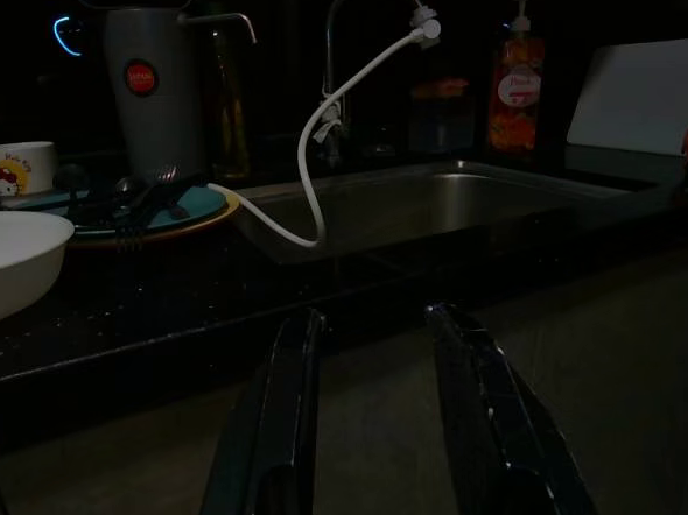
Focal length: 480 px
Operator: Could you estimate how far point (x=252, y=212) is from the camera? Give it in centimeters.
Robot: 72.7
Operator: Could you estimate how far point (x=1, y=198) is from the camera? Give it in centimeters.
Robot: 58.8
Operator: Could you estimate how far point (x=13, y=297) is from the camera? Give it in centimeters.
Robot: 29.5
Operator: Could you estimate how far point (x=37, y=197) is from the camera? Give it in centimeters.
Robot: 59.5
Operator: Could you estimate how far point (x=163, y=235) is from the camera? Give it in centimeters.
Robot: 41.2
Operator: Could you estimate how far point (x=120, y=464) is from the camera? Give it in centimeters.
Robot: 32.4
